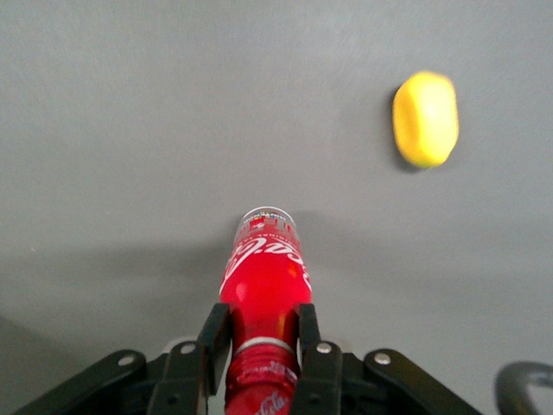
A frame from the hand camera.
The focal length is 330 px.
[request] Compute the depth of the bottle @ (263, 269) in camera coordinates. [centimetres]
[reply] 16.1
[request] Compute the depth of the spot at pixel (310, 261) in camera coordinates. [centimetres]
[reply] 35.3
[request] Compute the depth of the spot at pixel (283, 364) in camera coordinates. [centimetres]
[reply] 11.8
